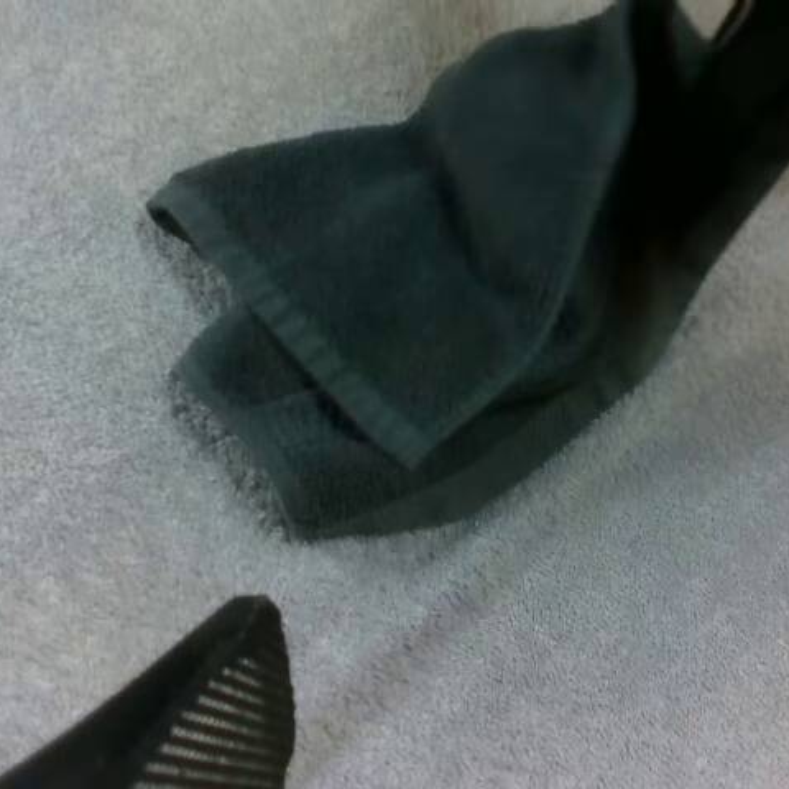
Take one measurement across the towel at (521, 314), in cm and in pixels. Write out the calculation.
True size ≈ 15.4 cm
Opposite edges: (427, 94), (573, 436)
Size in pixels = √((573 - 427)² + (436 - 94)²) = 372 px
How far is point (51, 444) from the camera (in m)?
0.321
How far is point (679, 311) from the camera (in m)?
0.416
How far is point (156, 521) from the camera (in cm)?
32.0
